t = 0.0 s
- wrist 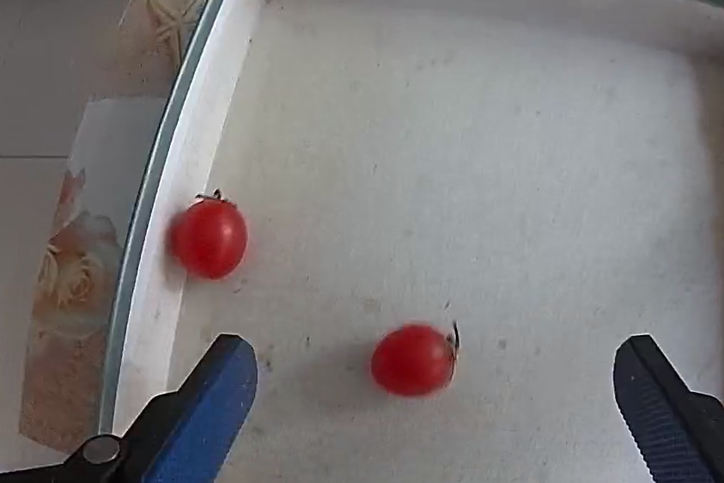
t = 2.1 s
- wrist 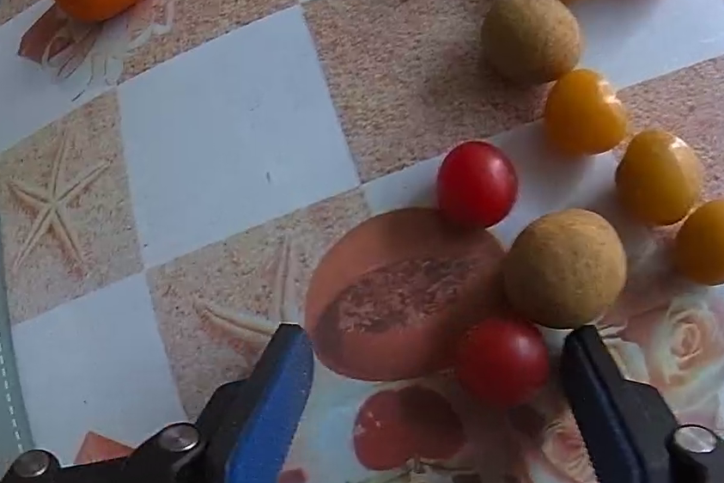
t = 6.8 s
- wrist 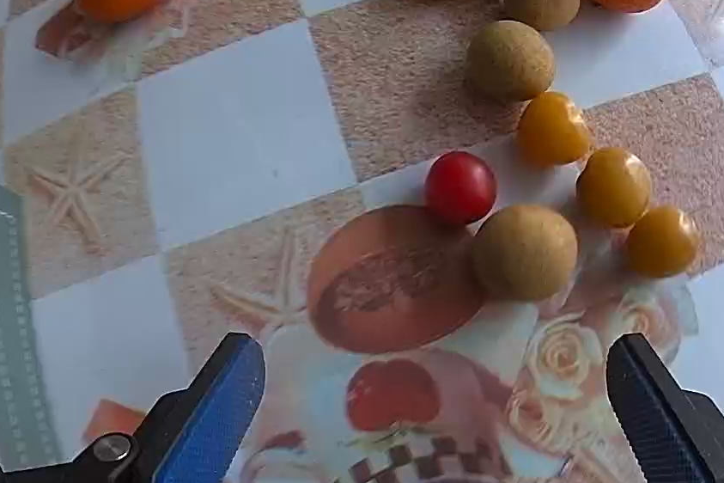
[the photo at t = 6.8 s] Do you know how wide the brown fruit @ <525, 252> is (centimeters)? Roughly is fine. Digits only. 3
